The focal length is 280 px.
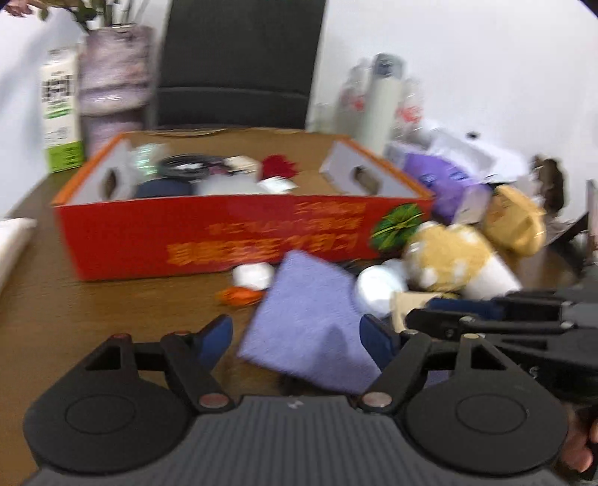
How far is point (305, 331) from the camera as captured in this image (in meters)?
0.168

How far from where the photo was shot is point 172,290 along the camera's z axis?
0.192m

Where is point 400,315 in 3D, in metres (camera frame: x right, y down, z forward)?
(0.069, 0.043, 0.175)

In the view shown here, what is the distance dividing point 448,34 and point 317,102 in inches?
16.33

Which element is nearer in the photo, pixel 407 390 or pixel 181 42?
pixel 407 390

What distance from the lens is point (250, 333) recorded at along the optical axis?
0.158 meters

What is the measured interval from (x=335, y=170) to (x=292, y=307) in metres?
0.283

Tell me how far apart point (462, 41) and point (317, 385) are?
823 mm

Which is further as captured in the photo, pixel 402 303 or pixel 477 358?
pixel 402 303

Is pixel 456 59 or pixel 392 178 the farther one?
pixel 456 59

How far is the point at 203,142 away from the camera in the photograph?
0.347 m

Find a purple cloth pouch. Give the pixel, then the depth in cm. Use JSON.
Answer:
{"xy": [302, 321], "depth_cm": 17.2}

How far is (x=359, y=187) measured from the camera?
35.5 centimetres

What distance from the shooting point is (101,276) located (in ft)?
0.581

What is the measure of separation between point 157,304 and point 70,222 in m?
0.087

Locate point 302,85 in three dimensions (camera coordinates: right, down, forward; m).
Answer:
(0.007, -0.264, 0.390)

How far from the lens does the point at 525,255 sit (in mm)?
315

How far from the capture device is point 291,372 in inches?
5.71
